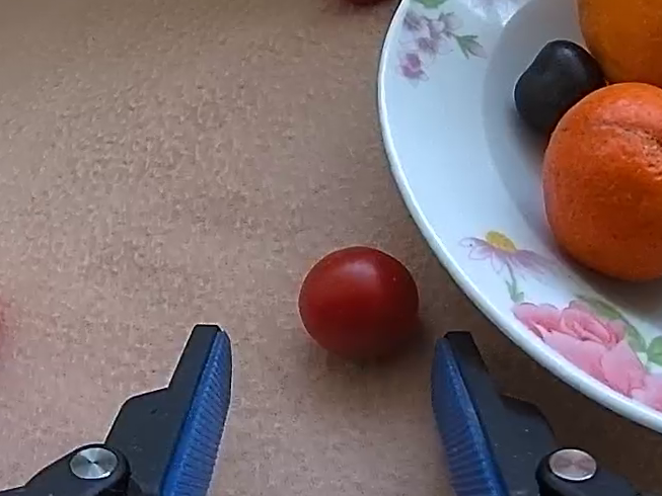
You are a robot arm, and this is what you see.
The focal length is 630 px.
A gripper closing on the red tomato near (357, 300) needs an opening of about 2.5 cm.
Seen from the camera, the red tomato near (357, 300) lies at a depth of 12.4 cm.
